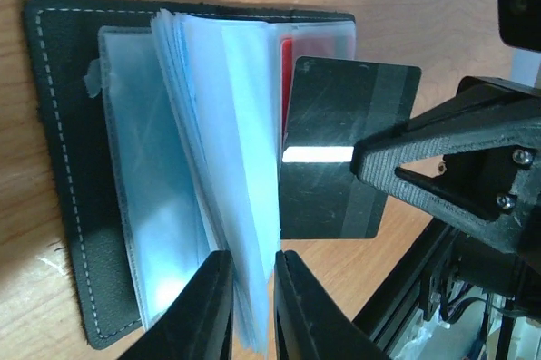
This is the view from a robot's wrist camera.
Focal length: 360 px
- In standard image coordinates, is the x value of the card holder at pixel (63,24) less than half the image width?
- yes
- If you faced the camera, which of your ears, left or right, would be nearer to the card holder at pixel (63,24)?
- right
